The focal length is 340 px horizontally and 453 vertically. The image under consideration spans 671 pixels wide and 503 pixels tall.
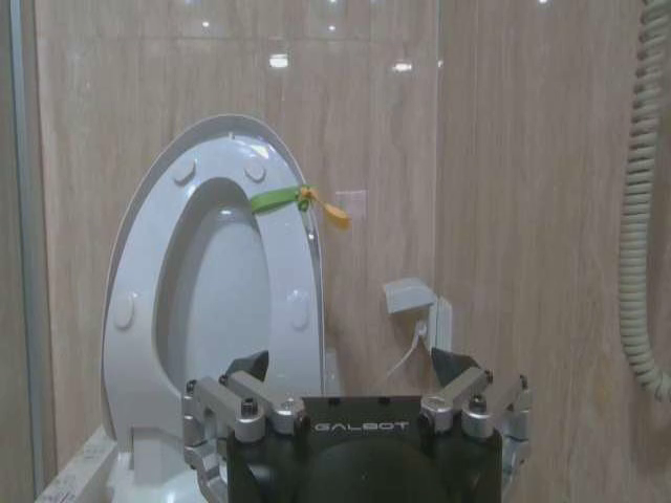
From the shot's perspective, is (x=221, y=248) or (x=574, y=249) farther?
(x=221, y=248)

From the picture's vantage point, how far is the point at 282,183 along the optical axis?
61.9cm

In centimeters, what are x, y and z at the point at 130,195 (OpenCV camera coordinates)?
(-55.8, -12.3, 91.1)

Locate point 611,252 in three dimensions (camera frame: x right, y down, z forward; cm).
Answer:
(28.2, -0.3, 34.3)

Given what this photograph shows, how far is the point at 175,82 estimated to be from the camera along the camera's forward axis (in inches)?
35.41

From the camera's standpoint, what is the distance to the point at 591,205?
37.1cm

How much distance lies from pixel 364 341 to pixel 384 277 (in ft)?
0.475

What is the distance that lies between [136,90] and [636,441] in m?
1.108

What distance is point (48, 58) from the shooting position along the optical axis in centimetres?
90.2

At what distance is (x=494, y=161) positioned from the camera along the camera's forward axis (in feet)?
1.960

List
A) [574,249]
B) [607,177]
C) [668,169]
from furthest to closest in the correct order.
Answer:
[574,249] > [607,177] > [668,169]

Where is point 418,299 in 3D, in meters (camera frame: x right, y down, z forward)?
(0.197, 0.078, 0.815)

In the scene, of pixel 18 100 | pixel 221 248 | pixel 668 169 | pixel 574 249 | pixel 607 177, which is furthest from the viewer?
pixel 18 100

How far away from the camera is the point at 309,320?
57.0 cm

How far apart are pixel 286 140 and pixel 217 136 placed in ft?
0.872

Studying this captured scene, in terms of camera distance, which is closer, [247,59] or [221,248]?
[221,248]

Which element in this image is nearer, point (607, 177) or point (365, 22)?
point (607, 177)

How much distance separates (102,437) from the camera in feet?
2.192

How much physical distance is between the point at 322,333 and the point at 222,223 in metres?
0.258

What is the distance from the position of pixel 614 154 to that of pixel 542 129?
13.0cm

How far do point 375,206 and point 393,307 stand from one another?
22.9cm

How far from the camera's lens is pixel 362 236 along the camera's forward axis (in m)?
0.936

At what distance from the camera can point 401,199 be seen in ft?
3.051
